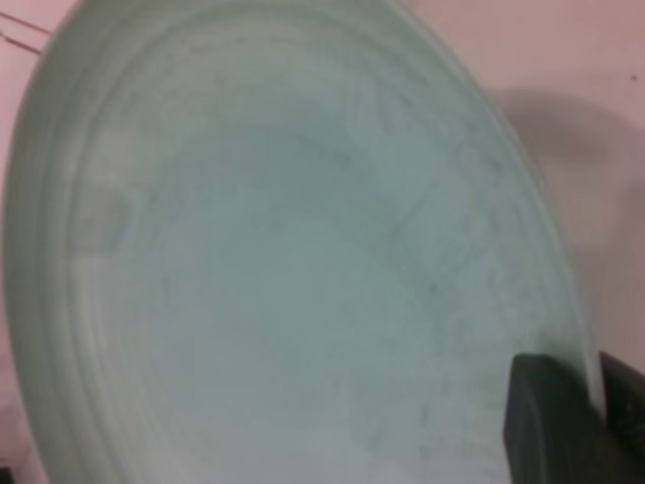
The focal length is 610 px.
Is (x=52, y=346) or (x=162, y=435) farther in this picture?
(x=52, y=346)

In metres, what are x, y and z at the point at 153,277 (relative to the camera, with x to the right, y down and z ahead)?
(-0.051, 0.010, 0.192)

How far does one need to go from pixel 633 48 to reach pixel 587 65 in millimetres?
15

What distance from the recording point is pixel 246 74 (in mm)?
165

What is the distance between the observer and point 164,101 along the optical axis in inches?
7.01

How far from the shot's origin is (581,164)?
0.201 m

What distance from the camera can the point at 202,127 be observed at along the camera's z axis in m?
0.175

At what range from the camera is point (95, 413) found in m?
0.214

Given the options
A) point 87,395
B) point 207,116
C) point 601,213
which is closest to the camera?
point 207,116

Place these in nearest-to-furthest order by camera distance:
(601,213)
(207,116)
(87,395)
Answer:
(207,116) < (601,213) < (87,395)

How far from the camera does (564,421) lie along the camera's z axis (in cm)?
9.7

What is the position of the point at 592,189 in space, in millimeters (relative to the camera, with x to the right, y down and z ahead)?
(88, -19, 197)

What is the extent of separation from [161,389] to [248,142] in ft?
0.279

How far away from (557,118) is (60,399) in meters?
0.199

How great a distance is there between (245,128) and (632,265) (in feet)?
0.398

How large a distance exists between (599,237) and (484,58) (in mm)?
82

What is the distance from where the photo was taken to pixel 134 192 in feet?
0.627

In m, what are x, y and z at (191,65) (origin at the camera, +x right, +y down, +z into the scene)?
(-0.035, -0.051, 0.171)

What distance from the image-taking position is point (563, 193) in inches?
8.00

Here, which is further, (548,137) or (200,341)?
(548,137)

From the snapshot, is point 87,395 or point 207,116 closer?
point 207,116

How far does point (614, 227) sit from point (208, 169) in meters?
0.125

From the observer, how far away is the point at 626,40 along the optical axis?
7.72 inches
